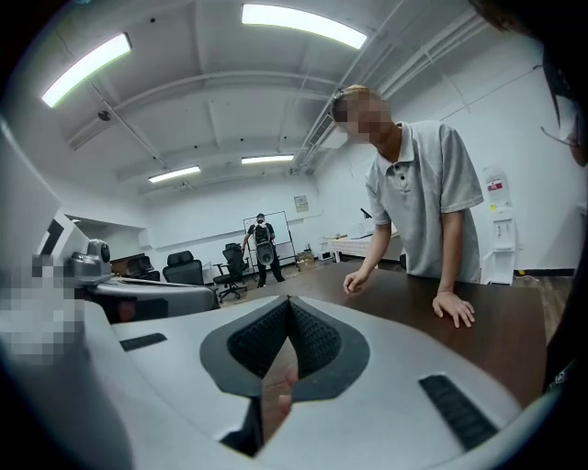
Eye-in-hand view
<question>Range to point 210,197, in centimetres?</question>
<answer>372.4 cm</answer>
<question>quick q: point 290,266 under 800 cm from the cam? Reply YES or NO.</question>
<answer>YES</answer>
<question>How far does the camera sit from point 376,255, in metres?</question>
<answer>0.579 m</answer>
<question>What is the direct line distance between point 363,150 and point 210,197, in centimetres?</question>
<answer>414.1 cm</answer>
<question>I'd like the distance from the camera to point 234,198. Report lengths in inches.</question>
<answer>154.6 in</answer>
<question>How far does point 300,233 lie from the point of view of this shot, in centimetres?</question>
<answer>444.1 cm</answer>
